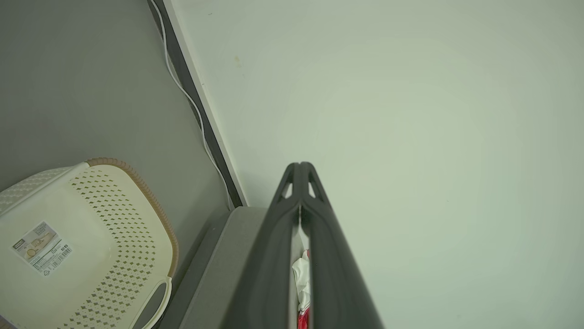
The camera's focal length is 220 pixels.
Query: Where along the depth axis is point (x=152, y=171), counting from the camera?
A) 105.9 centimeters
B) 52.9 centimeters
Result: B) 52.9 centimeters
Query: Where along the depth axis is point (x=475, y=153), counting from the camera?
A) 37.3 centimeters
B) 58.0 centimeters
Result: B) 58.0 centimeters
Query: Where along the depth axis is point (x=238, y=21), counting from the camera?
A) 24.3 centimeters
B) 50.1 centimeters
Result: B) 50.1 centimeters
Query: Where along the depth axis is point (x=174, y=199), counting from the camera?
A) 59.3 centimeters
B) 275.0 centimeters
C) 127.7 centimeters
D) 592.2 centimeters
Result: A) 59.3 centimeters
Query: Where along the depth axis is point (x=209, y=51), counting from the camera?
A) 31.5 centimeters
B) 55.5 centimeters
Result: B) 55.5 centimeters
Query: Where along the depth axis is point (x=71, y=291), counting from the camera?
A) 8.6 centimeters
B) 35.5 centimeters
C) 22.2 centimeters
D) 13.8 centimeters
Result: B) 35.5 centimeters
